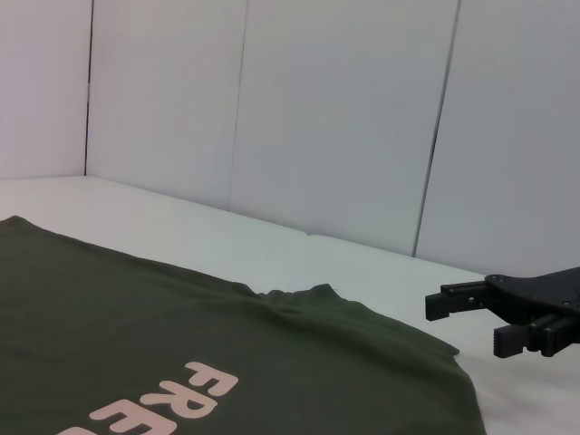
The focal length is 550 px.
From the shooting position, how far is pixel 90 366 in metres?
0.42

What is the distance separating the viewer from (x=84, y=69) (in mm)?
1154

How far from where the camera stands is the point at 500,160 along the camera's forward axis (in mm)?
790

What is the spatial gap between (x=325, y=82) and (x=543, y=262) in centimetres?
43.2

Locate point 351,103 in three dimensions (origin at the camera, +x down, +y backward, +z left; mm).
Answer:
(-189, -894, -109)

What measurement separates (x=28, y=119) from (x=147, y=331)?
2.460 feet

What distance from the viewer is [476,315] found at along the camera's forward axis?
63.1 cm

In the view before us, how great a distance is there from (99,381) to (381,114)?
24.42 inches

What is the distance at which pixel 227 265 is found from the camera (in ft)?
2.34

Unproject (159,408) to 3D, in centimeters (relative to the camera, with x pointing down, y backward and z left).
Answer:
(12.7, -37.5, 8.4)

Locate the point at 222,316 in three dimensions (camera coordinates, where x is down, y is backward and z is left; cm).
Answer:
(9.3, -53.1, 5.9)

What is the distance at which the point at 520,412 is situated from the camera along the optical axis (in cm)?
42.6

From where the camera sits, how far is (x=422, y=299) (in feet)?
2.18

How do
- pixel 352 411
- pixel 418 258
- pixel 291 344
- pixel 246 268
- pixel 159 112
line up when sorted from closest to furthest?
pixel 352 411 < pixel 291 344 < pixel 246 268 < pixel 418 258 < pixel 159 112

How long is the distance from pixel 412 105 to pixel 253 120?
0.963 ft

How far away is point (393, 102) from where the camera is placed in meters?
0.86

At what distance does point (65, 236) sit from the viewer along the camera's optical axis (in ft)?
2.43

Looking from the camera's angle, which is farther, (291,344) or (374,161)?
(374,161)

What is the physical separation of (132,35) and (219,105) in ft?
0.82

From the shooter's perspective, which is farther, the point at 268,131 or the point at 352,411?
the point at 268,131

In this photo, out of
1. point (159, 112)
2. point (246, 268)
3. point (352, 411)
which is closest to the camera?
point (352, 411)

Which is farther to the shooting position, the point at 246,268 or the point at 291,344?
the point at 246,268

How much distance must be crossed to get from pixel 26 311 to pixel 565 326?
440 mm
